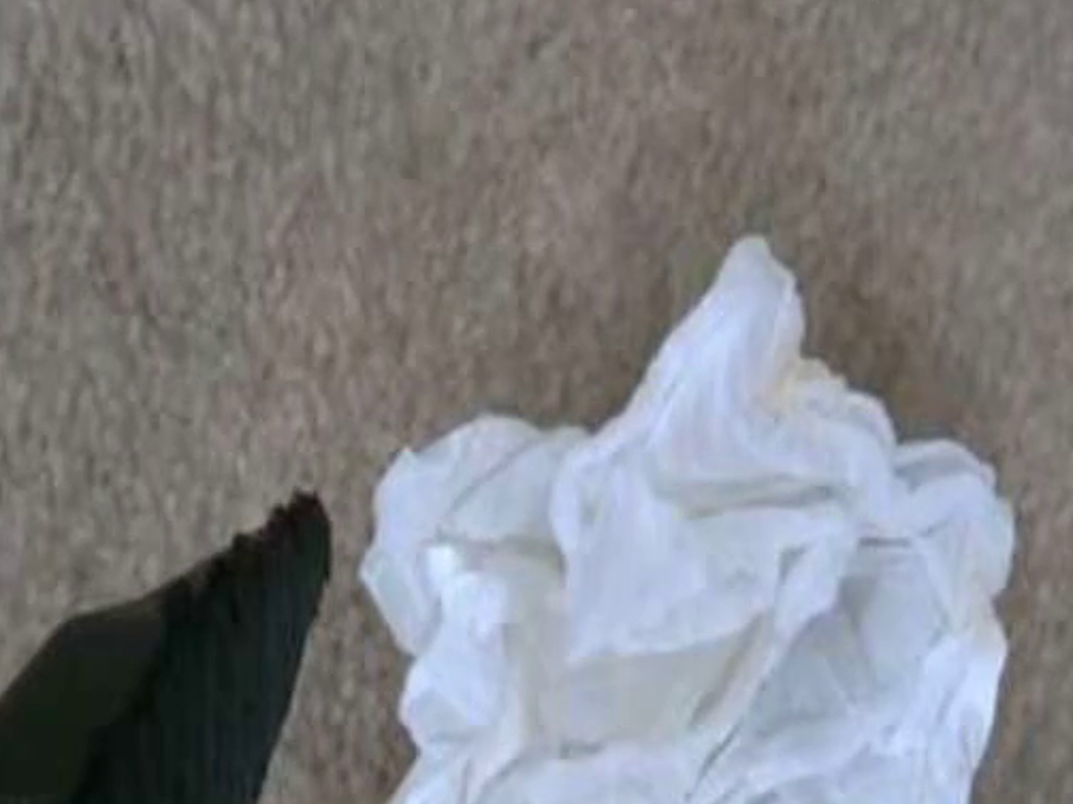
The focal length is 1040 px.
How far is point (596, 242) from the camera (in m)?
0.144
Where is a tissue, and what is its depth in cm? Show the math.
Location: (673, 728)
Opposite edges: (399, 714), (987, 749)
Size in the image = √((987 - 399)² + (749 - 714)²) = 589 px
Real size ≈ 7.7 cm
Distance from the camera = focal length · real size / size in the image = 1040 · 7.7 / 589 = 13.6 cm
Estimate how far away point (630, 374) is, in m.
0.144
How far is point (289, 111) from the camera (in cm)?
14.0
